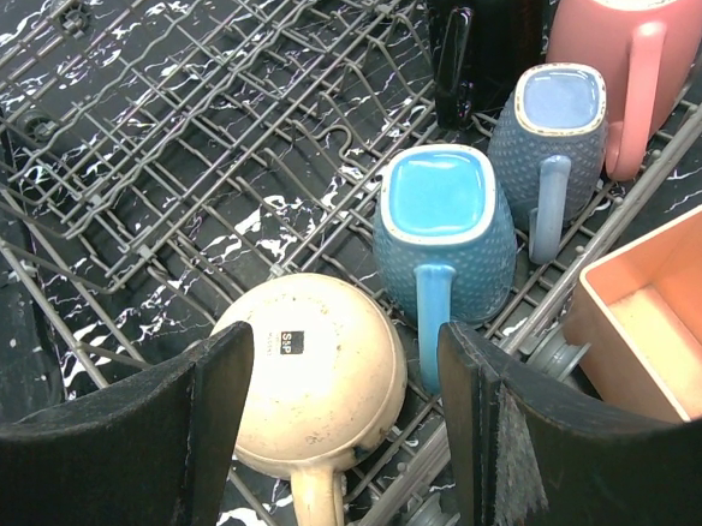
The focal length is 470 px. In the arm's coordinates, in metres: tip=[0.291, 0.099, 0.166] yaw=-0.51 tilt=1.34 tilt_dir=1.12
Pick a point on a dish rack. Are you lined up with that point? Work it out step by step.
Dish rack: at (190, 139)
Going straight down, the gripper lands at: (390, 382)
Offset right in the picture ≈ -0.188 m
Offset up in the picture ≈ 0.244 m
Picture right, in the arm's axes = (cos(yaw), sin(yaw)) = (cos(-0.51), sin(-0.51)) = (0.873, -0.488)
Picture up, in the arm's axes = (-sin(yaw), cos(yaw)) = (0.488, 0.873)
Move = offset right × picture right + offset up × picture up = -0.188 × (0.873, -0.488) + 0.244 × (0.488, 0.873) = (-0.045, 0.305) m
Target = tip + move = (0.291, 0.099) + (-0.045, 0.305) = (0.246, 0.404) m
Length of the move = √((-0.045)² + 0.305²) = 0.308 m
Lined up (within 0.02 m)? 0.308 ≥ 0.02, so no
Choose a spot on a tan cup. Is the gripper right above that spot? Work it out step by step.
Tan cup: at (326, 395)
Going straight down, the gripper lands at: (390, 382)
Offset right in the picture ≈ -0.024 m
Offset up in the picture ≈ -0.009 m
Picture right, in the arm's axes = (cos(yaw), sin(yaw)) = (cos(-0.51), sin(-0.51)) = (0.873, -0.488)
Picture up, in the arm's axes = (-sin(yaw), cos(yaw)) = (0.488, 0.873)
Move = offset right × picture right + offset up × picture up = -0.024 × (0.873, -0.488) + (-0.009) × (0.488, 0.873) = (-0.025, 0.004) m
Target = tip + move = (0.291, 0.099) + (-0.025, 0.004) = (0.266, 0.103) m
Length of the move = √((-0.025)² + 0.004²) = 0.025 m
Lined up (within 0.02 m)? 0.025 ≥ 0.02, so no
